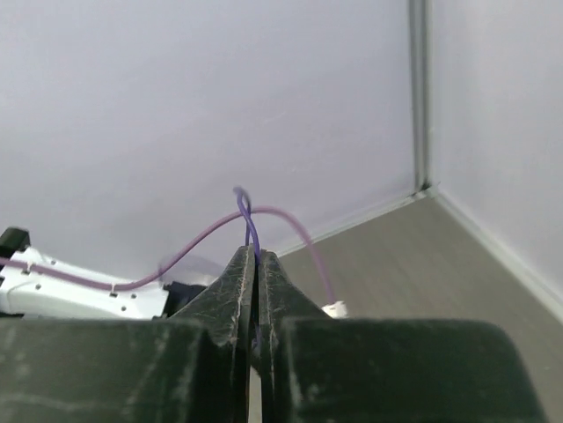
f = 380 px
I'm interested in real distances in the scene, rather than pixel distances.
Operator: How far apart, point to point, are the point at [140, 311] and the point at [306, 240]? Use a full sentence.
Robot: In the real scene, the point at [140, 311] and the point at [306, 240] are separated by 51.6 centimeters, point to point.
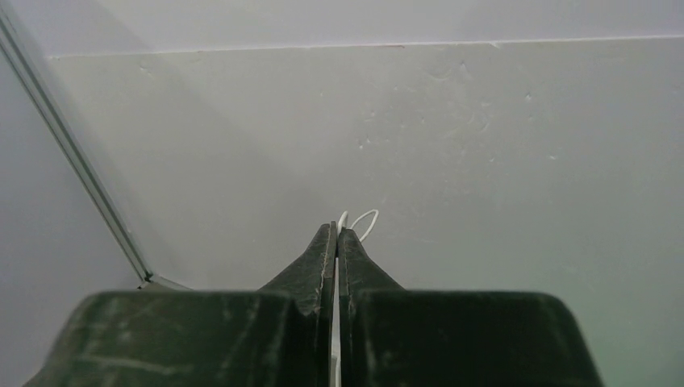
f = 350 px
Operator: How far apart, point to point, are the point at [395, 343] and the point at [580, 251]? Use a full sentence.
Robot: In the real scene, the point at [395, 343] and the point at [580, 251] are separated by 44.0 centimeters, point to point.
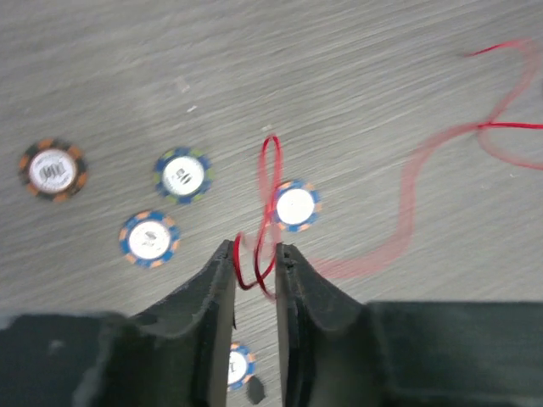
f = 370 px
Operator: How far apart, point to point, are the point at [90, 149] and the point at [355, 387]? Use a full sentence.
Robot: In the real scene, the point at [90, 149] and the point at [355, 387] are separated by 25.8 centimeters, point to point.
